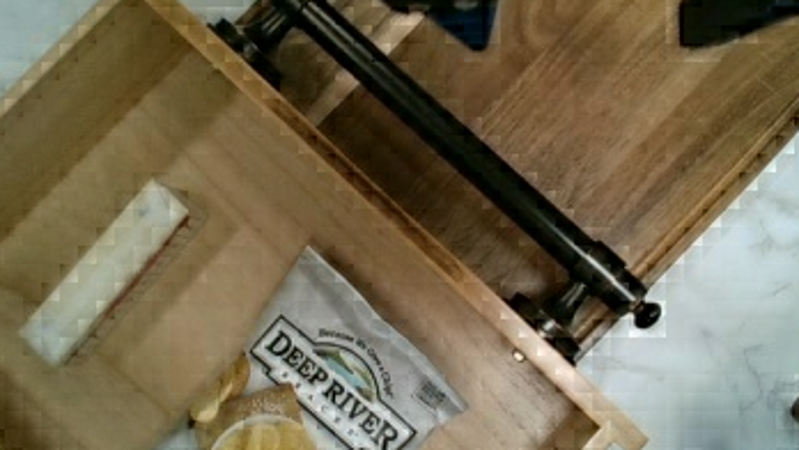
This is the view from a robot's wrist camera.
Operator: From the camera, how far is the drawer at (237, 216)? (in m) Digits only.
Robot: 0.437
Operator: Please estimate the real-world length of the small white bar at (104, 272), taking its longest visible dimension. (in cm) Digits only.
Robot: 11.2
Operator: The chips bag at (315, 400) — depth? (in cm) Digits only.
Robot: 38.6
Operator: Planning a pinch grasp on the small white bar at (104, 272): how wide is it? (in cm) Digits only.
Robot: 3.0
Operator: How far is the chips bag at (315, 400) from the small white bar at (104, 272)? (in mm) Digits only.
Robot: 140
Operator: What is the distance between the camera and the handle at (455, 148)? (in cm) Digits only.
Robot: 38.0
